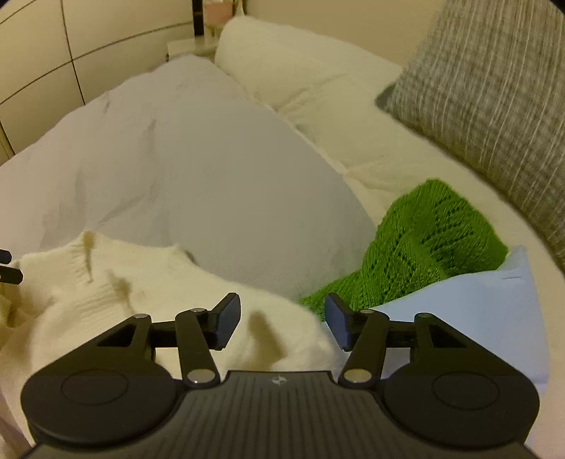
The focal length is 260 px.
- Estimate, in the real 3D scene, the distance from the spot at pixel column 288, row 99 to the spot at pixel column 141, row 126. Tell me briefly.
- Just about 27.6 centimetres.
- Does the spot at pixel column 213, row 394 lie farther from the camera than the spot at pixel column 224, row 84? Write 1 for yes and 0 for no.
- 0
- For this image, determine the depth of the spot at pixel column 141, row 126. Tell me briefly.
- The camera is 40.2 centimetres from the spot at pixel column 141, row 126.
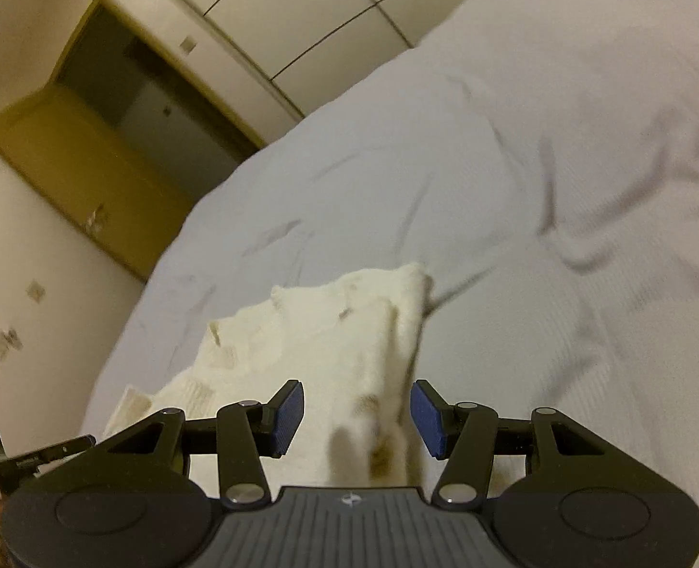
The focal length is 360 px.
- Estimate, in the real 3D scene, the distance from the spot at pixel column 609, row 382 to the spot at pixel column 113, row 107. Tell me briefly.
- Just about 353.2 centimetres.
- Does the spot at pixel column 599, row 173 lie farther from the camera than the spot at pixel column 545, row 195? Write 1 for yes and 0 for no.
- 0
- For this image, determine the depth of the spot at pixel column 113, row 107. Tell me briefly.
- The camera is 232.8 centimetres from the spot at pixel column 113, row 107.
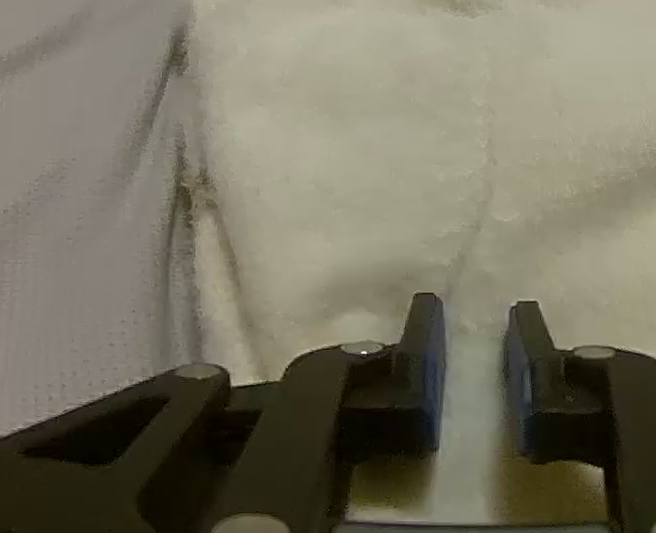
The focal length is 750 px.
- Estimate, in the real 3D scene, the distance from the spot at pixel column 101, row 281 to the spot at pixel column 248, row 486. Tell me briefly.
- Just about 14.8 centimetres.
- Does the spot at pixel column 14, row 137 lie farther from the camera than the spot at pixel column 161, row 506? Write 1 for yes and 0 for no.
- 1
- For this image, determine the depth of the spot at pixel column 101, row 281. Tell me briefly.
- The camera is 21.1 centimetres from the spot at pixel column 101, row 281.
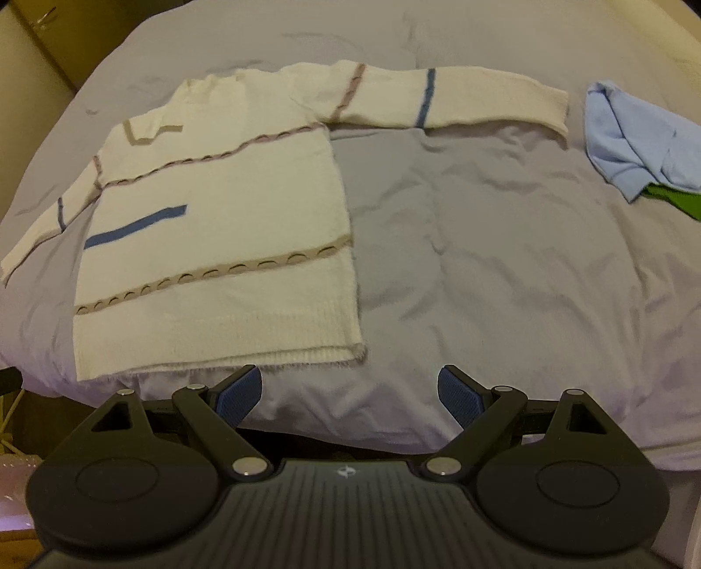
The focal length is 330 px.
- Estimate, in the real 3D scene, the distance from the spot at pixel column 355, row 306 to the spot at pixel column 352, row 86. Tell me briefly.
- Just about 38.9 centimetres.
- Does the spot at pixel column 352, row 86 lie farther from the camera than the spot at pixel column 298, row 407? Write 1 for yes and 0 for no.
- 1
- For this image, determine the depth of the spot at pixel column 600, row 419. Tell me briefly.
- The camera is 6.3 centimetres from the spot at pixel column 600, row 419.
